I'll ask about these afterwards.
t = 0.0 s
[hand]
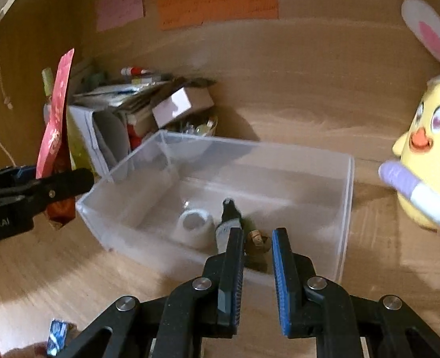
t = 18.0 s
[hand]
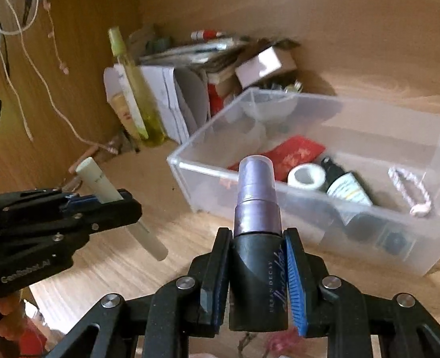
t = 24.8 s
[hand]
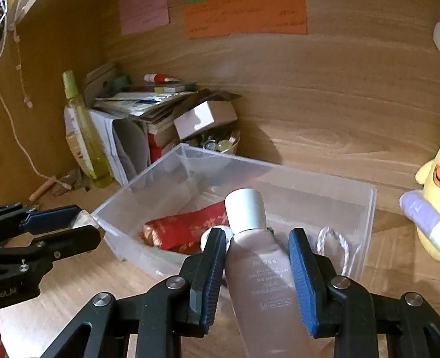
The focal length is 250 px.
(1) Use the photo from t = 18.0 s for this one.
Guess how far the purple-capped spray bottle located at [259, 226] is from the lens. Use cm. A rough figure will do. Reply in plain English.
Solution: 11 cm from the camera.
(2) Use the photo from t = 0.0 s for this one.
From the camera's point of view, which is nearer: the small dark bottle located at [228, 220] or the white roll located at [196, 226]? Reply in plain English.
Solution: The small dark bottle is in front.
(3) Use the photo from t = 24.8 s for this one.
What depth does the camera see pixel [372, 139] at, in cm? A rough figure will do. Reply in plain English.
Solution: About 29 cm.
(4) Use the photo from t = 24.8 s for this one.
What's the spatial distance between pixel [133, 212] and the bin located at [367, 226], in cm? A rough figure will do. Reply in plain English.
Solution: 25 cm
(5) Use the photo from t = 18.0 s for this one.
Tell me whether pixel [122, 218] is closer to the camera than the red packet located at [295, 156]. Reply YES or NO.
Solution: YES.
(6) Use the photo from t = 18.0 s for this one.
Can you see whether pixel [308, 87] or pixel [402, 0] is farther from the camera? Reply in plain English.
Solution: Pixel [308, 87] sits farther back.
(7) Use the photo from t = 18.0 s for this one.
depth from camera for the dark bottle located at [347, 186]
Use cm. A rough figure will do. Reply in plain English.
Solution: Looks like 19 cm.
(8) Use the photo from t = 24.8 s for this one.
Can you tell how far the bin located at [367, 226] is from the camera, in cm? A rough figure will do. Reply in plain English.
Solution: 18 cm or so.
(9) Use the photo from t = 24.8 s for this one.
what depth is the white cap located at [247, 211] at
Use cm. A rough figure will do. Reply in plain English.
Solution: Looks like 13 cm.
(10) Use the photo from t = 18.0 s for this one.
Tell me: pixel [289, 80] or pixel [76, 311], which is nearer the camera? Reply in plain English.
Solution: It looks like pixel [76, 311] is nearer.
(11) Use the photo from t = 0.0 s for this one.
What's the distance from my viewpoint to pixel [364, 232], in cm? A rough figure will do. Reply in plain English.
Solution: I'd estimate 24 cm.
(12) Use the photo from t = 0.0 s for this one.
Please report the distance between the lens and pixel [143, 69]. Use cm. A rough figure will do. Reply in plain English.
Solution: Approximately 41 cm.
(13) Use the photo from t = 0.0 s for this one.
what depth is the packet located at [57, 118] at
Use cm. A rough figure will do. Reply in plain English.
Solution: Looks like 15 cm.
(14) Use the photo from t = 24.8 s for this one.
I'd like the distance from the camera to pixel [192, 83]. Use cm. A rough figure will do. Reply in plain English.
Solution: It's 41 cm away.
